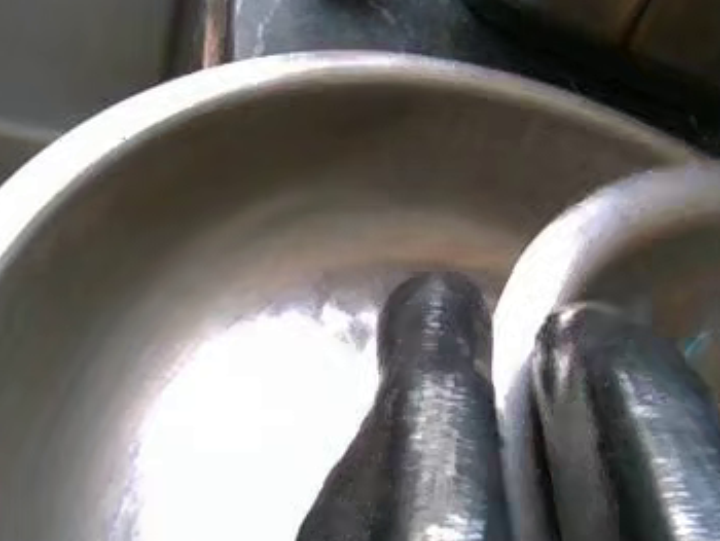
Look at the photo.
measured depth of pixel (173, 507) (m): 0.119
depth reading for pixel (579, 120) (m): 0.180
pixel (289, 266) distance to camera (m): 0.159
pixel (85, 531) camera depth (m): 0.111
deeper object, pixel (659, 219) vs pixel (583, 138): pixel (583, 138)
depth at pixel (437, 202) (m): 0.181
